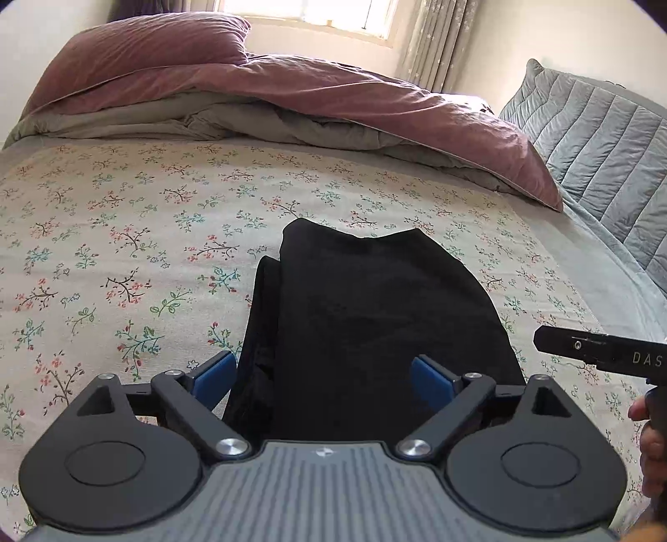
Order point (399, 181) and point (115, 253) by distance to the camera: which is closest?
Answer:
point (115, 253)
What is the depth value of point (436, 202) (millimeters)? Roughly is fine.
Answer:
593
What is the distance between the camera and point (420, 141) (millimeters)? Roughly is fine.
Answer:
688
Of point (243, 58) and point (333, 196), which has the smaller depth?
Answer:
point (333, 196)
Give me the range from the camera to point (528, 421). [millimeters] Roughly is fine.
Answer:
61
